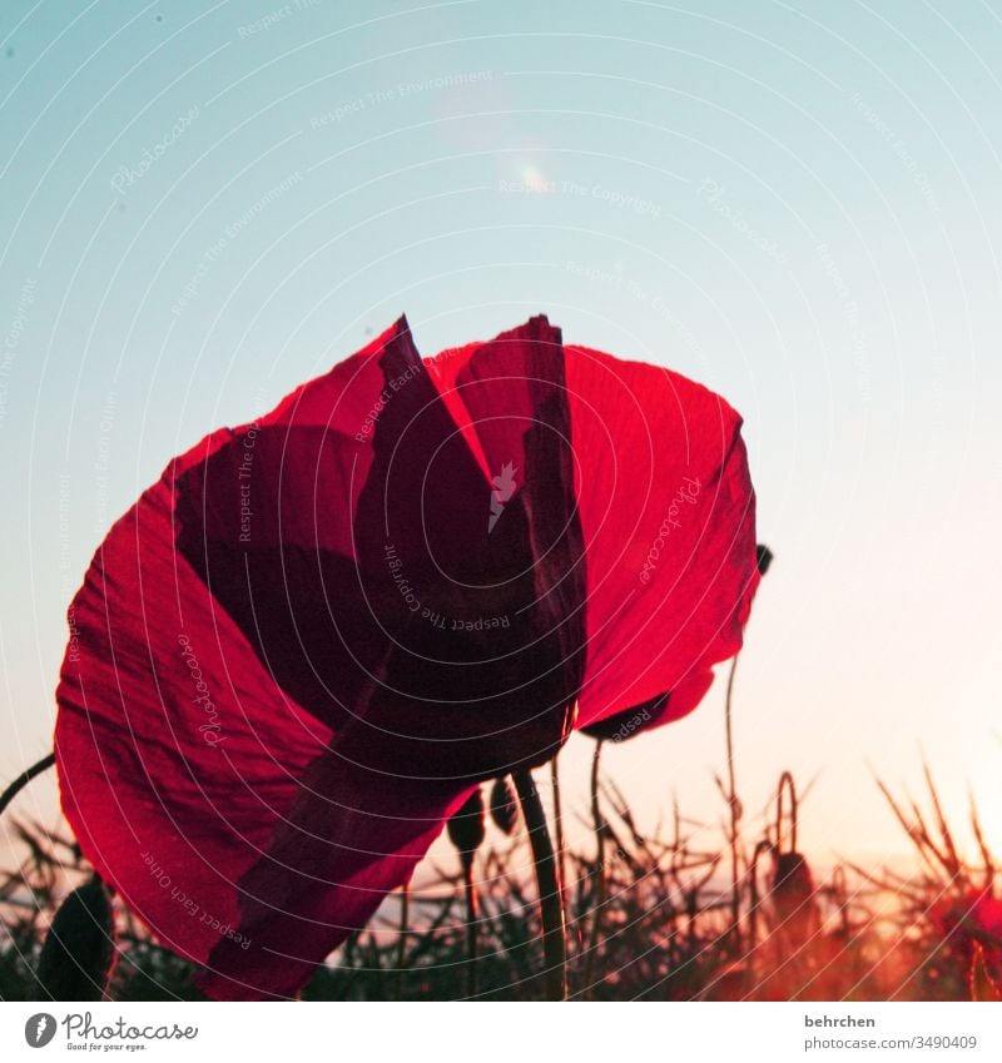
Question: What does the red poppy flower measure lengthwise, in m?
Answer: approximately 0.079m

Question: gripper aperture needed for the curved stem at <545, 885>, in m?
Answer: approximately 0.002m

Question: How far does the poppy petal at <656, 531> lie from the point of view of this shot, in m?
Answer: approximately 0.182m

